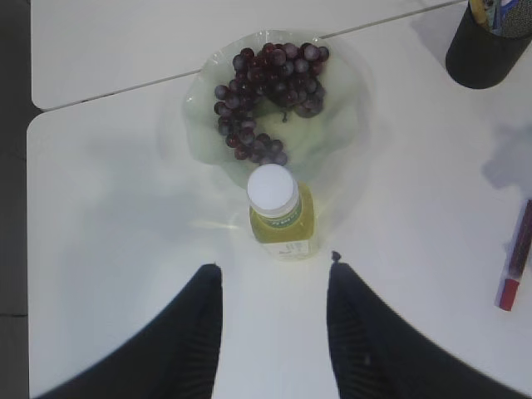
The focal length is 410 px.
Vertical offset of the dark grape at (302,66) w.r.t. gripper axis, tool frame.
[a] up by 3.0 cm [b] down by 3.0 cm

a

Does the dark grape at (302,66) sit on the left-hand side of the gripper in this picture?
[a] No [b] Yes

a

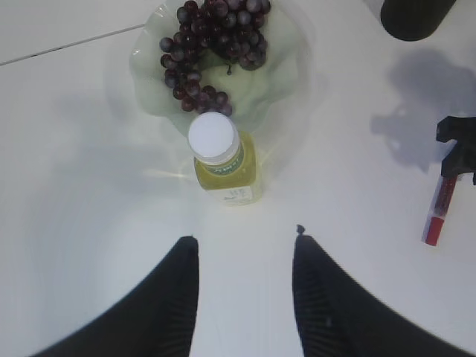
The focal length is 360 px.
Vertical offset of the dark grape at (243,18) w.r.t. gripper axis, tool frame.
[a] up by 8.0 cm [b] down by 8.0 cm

a

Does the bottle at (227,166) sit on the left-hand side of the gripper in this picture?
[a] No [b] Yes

b

